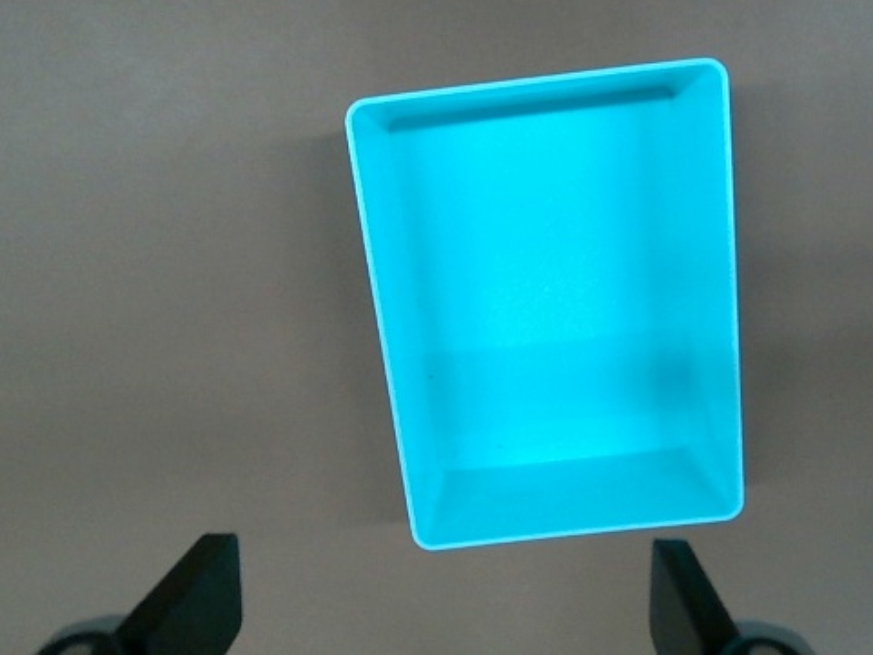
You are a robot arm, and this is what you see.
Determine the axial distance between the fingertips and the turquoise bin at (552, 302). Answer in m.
0.399 m

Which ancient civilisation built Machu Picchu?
Machu Picchu was built by the Inca.

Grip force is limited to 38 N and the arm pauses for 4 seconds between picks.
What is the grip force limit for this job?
38 N

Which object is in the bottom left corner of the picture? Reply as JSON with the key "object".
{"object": "black gripper finger"}

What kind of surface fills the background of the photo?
A plain grey-brown surface

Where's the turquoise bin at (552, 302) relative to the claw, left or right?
right

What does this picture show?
An empty bright blue rectangular bin sits on a plain grey-brown surface, with two black gripper fingers at the bottom edge.

